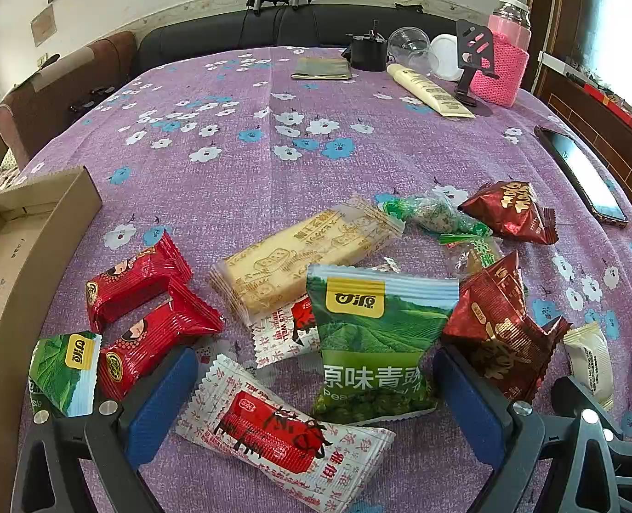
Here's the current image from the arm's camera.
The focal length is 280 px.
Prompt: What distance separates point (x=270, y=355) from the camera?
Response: The depth at point (x=270, y=355) is 4 inches.

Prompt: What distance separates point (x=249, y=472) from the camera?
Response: The depth at point (x=249, y=472) is 3 inches.

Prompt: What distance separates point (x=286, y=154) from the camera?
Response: The depth at point (x=286, y=154) is 8 inches.

